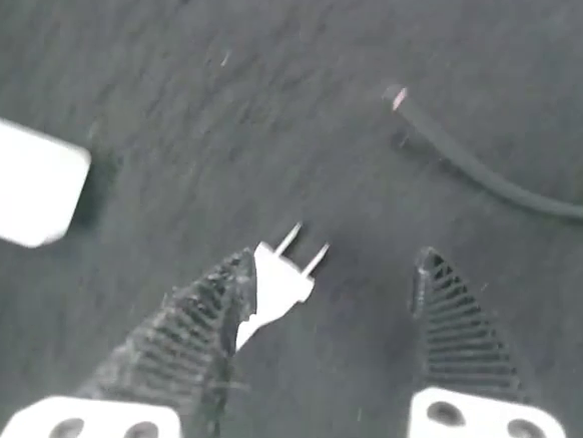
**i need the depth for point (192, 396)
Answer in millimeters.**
83 mm.

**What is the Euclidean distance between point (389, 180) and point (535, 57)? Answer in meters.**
0.073 m.

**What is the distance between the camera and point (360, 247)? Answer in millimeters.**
173 mm.

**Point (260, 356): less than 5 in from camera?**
No.

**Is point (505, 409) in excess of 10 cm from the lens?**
No.

